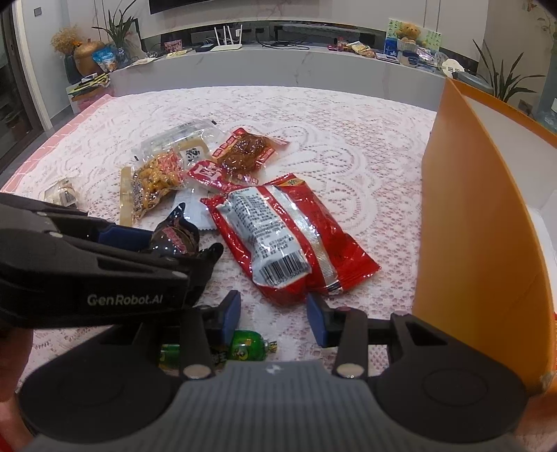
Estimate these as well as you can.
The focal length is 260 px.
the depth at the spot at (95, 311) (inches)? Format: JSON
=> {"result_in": 2.6}
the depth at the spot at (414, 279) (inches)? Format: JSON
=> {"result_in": 6.9}
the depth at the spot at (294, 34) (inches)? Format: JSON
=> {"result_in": 54.3}
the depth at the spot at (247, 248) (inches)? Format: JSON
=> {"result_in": 7.0}
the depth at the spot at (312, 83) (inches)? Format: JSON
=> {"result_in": 54.4}
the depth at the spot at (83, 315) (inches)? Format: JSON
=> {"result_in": 2.4}
